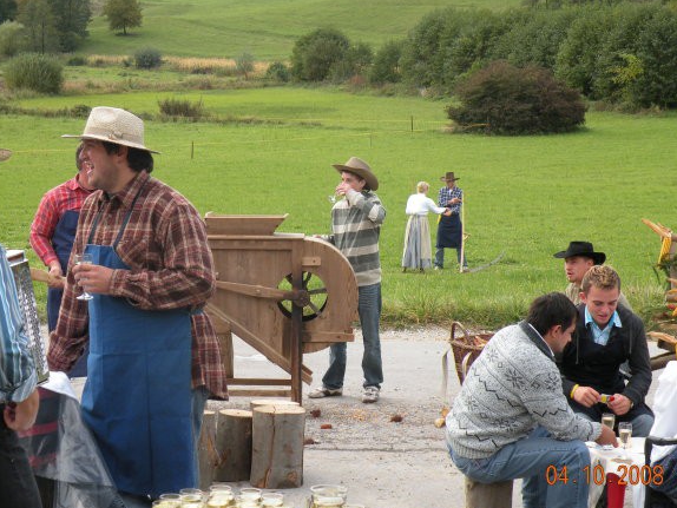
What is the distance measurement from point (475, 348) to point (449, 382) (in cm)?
254

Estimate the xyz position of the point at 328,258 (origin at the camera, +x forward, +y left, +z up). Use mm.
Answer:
(8641, 78, -37)

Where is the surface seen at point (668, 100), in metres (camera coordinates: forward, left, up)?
(58.14, -17.25, 8.02)

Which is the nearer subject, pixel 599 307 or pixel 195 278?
pixel 195 278

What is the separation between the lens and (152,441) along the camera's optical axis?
5035 millimetres

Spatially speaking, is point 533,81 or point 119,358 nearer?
point 119,358

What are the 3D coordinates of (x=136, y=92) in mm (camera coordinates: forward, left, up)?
(71492, 13081, 10450)

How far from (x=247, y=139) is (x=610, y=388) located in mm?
41289

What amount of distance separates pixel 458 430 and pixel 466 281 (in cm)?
1225

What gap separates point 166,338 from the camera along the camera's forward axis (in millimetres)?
4987

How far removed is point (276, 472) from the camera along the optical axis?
7243 millimetres

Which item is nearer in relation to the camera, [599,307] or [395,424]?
[599,307]

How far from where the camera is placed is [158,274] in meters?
4.87

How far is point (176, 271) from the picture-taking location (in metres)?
4.90

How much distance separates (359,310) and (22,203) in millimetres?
21767

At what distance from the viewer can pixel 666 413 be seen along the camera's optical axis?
564 centimetres

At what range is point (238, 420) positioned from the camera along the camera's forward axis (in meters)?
7.37

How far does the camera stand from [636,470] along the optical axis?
5.71 m

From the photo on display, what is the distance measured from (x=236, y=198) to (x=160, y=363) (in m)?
26.4

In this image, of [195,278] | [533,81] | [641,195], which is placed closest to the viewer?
[195,278]

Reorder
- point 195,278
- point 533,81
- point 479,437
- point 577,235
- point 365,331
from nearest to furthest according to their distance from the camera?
point 195,278
point 479,437
point 365,331
point 577,235
point 533,81

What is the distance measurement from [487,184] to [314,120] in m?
21.8

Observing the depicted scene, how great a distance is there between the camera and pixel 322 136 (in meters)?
48.6
